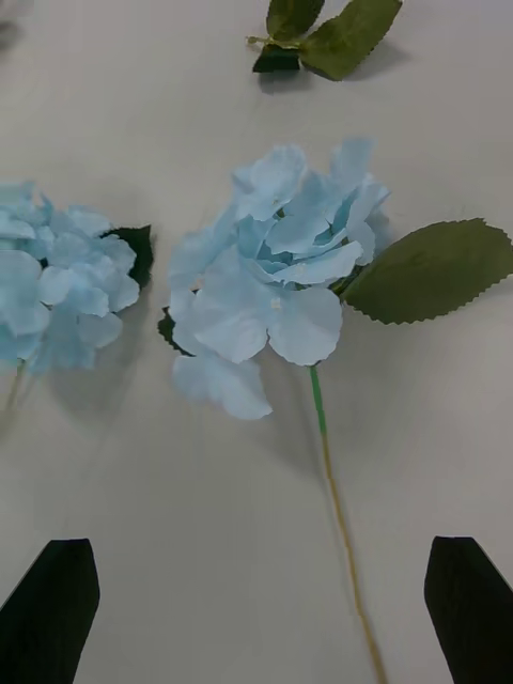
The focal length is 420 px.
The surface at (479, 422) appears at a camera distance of 9.1in.
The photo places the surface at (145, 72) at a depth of 14.3in.
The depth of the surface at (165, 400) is 12.8in.
